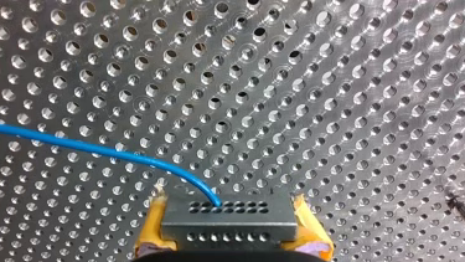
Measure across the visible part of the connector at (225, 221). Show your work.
Real size ≈ 4.0 cm
Edge pixels: (163, 221), (295, 221)
Size in pixels = 295 - 163 = 132 px
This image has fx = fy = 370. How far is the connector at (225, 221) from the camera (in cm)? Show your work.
Distance from the camera = focal length × real size / size in pixels = 370 × 4.0 / 132 = 11.2 cm
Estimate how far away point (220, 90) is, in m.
0.26
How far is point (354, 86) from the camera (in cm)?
25.8
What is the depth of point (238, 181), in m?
0.31
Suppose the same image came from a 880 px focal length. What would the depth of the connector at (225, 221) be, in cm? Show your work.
Distance from the camera = focal length × real size / size in pixels = 880 × 4.0 / 132 = 26.7 cm
